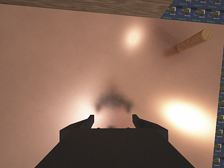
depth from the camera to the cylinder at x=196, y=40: 13.8 centimetres
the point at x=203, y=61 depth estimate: 17.9 centimetres
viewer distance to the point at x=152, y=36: 17.7 centimetres
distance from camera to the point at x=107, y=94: 17.7 centimetres
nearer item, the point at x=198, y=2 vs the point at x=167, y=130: The point at x=167, y=130
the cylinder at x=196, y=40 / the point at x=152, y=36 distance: 7.3 centimetres
